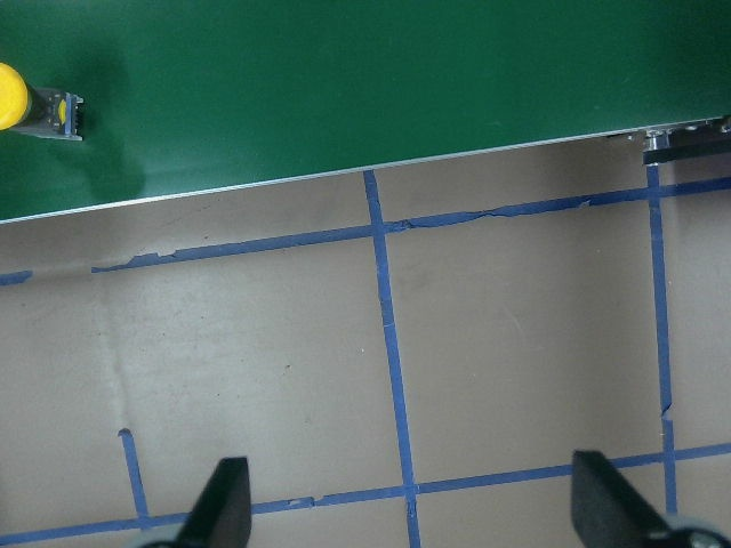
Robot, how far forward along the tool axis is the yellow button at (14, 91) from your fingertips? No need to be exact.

approximately 16 cm

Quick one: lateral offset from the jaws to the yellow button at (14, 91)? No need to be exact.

22 cm left

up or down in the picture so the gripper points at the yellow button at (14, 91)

up

